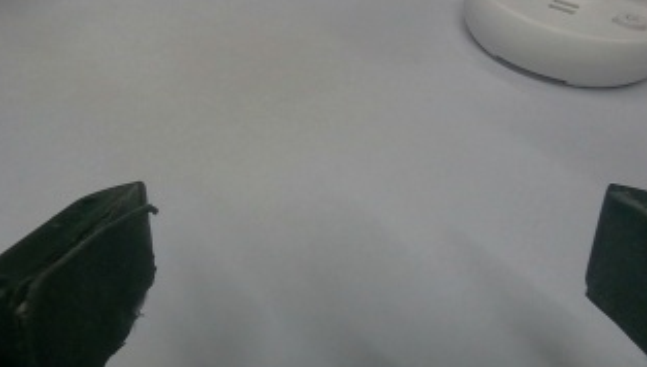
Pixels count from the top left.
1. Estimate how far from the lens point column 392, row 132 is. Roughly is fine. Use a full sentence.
The estimated depth of point column 392, row 132 from the camera is 204 millimetres.
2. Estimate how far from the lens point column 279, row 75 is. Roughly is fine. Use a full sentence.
The estimated depth of point column 279, row 75 from the camera is 232 millimetres.
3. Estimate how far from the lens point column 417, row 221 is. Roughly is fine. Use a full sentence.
The estimated depth of point column 417, row 221 from the camera is 170 millimetres.
